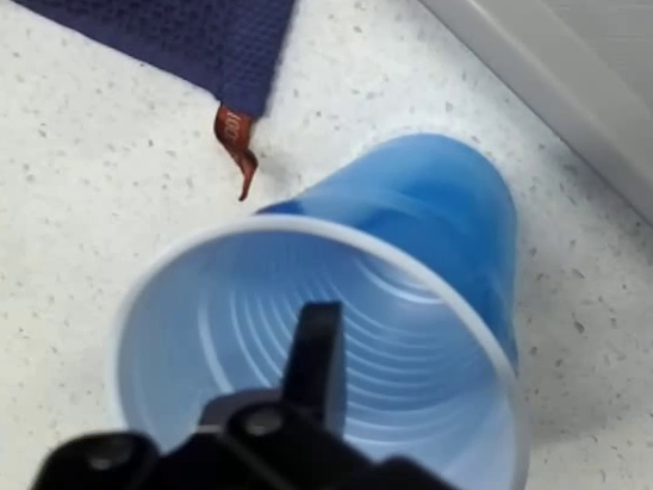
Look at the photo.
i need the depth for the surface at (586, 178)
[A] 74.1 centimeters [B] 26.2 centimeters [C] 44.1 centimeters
B

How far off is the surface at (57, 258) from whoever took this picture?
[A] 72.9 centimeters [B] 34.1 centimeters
B

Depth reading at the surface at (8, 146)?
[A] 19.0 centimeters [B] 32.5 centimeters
B

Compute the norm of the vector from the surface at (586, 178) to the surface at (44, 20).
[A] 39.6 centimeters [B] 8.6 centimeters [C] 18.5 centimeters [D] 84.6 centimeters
C

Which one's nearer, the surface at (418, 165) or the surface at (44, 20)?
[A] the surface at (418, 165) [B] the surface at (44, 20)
A

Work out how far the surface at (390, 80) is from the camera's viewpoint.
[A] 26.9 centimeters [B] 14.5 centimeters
A

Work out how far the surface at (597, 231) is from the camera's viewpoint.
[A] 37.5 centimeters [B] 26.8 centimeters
B

